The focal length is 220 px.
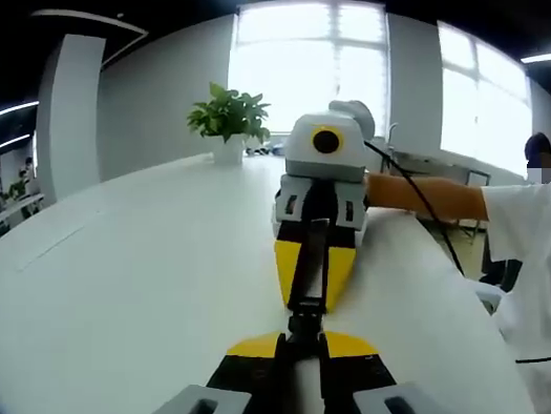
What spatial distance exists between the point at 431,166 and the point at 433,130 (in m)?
0.408

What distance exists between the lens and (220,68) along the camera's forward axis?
2.104 metres

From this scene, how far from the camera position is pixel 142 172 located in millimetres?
929

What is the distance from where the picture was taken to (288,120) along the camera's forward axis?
2252 millimetres

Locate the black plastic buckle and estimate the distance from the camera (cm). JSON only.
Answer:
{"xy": [304, 318], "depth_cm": 12.6}

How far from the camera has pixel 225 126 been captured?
0.856 metres

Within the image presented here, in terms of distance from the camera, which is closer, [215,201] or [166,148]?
[215,201]

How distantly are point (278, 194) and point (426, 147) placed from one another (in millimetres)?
2454

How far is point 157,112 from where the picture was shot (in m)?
2.403

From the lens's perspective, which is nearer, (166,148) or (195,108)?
(195,108)

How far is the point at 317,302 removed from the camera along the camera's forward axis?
0.474ft

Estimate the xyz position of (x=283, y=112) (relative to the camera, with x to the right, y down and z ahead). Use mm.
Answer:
(73, -1009, 2235)

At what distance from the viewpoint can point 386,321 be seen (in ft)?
0.423

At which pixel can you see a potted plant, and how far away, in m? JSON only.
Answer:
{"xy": [227, 124], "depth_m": 0.861}

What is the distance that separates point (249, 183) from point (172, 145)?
240.5 cm

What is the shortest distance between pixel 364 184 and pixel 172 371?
0.229 meters

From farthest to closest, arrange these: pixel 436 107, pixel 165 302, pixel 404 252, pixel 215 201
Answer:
pixel 436 107 > pixel 215 201 > pixel 404 252 > pixel 165 302

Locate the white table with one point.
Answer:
[107, 313]

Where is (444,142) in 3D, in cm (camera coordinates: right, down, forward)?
(184.9, -79.1, 188.5)

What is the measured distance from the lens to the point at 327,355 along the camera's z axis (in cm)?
7.5
